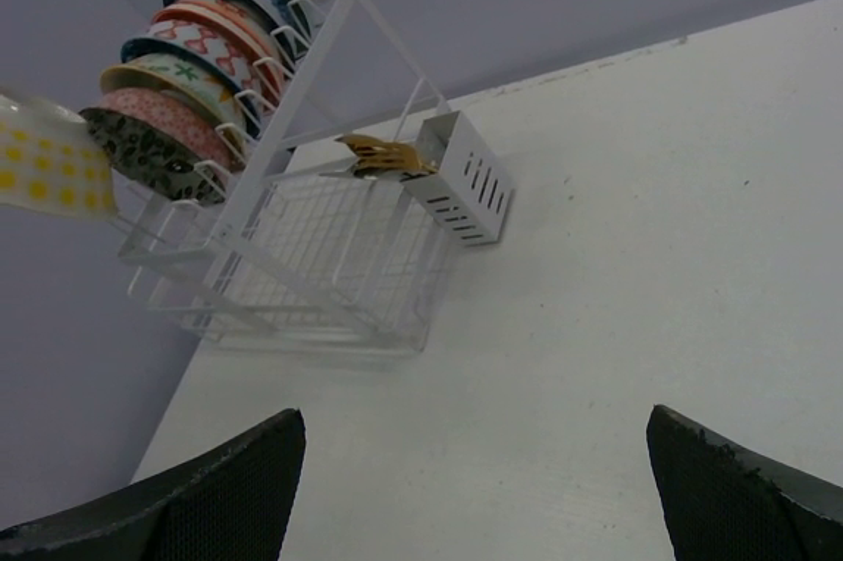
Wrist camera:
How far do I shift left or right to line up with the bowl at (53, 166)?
299 millimeters left
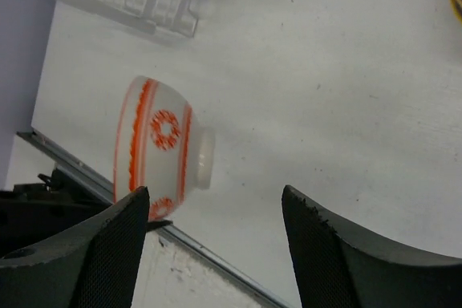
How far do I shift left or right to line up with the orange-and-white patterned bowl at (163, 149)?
36 millimeters left
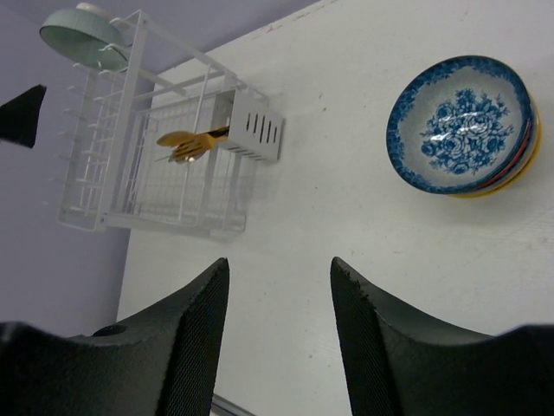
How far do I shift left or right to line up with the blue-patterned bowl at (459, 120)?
170 millimeters right
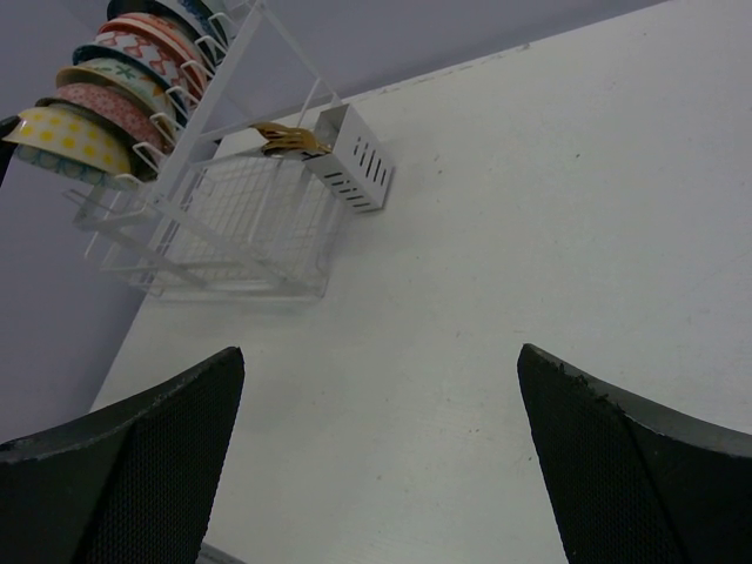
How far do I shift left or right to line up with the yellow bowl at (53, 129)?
289 millimeters left
